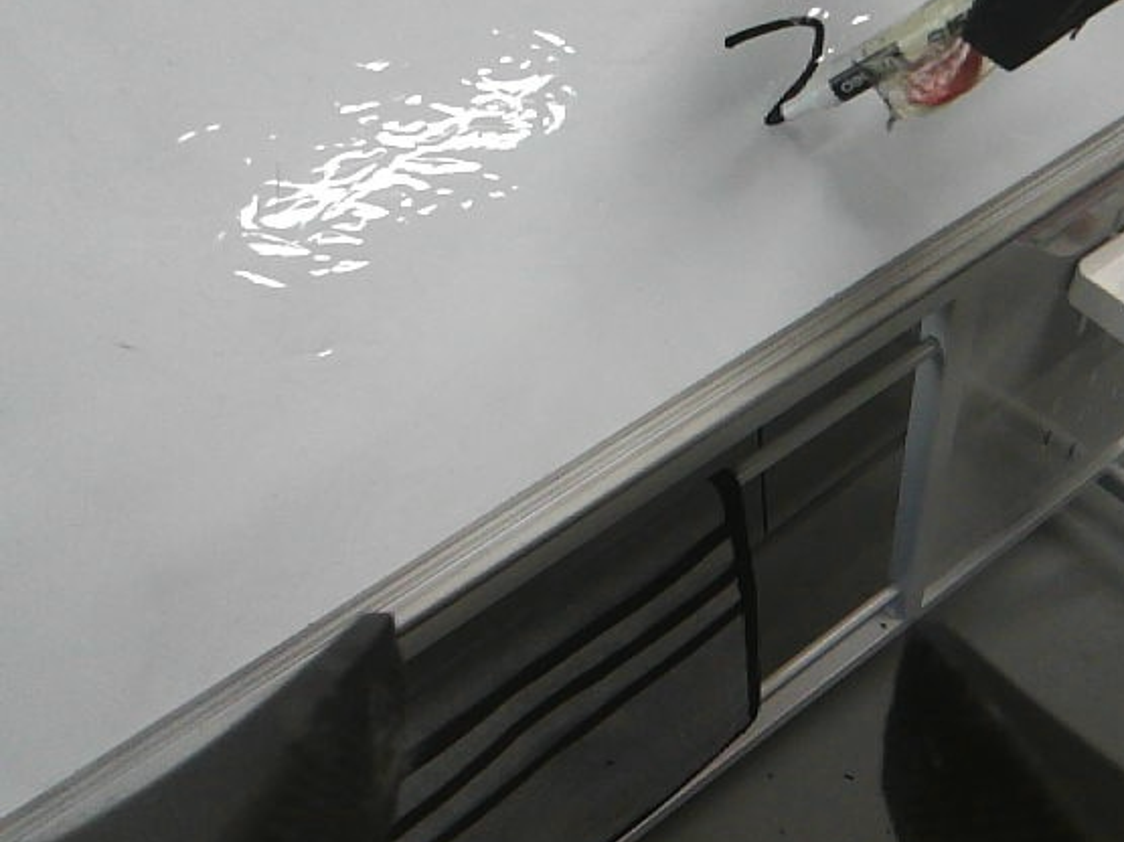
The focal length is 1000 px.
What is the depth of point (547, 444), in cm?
34.5
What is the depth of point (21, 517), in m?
0.282
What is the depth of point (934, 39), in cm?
32.0
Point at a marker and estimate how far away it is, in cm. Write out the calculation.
Location: (888, 51)
Opposite edges: (774, 123), (973, 2)
Size in pixels = sqrt((973 - 774)^2 + (123 - 2)^2) = 233 px
Actual size: about 8.2 cm
Depth = focal length * actual size / size in pixels = 1000 * 8.2 / 233 = 35.2 cm
